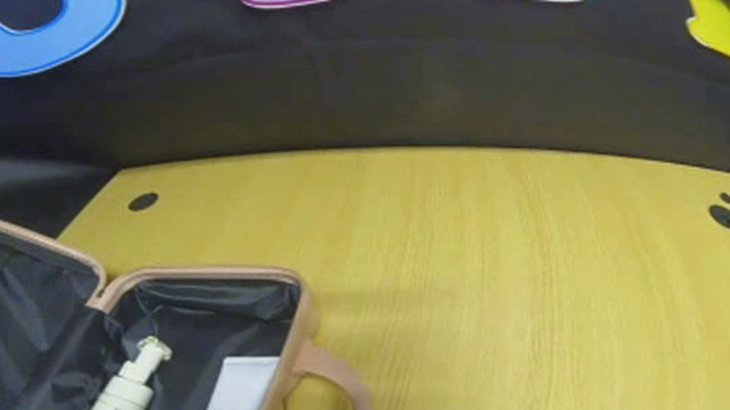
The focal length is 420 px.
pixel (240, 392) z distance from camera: 12 inches
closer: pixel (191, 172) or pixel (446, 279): Pixel (446, 279)
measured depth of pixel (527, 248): 18 inches
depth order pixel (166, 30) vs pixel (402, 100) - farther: Pixel (402, 100)
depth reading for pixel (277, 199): 22 inches
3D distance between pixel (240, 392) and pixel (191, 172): 18 inches
